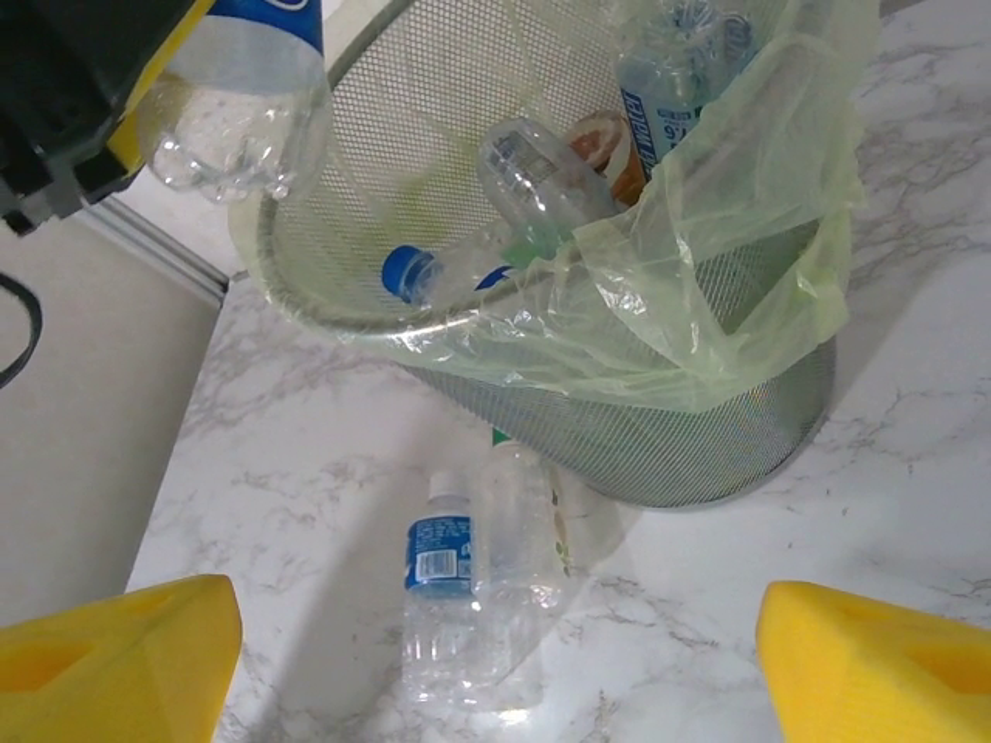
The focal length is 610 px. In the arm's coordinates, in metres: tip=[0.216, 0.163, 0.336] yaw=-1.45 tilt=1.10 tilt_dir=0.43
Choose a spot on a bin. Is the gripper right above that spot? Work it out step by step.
Bin: at (697, 449)
Spot straight below the gripper: (813, 733)
Offset right in the image: about -0.011 m
Offset up in the image: about 0.125 m
Image right, in the arm's axes = (cos(yaw), sin(yaw)) = (cos(-1.45), sin(-1.45)) = (0.121, -0.993)
Image up, in the arm's axes = (-sin(yaw), cos(yaw)) = (0.993, 0.121)
Move = offset right * image right + offset up * image up = -0.011 * (0.121, -0.993) + 0.125 * (0.993, 0.121) = (0.123, 0.026) m
Target = tip + move = (0.216, 0.163) + (0.123, 0.026) = (0.339, 0.189) m
Distance to move = sqrt(0.123^2 + 0.026^2) = 0.126 m
Lined up (within 0.02 m)? 0.126 >= 0.02, so no
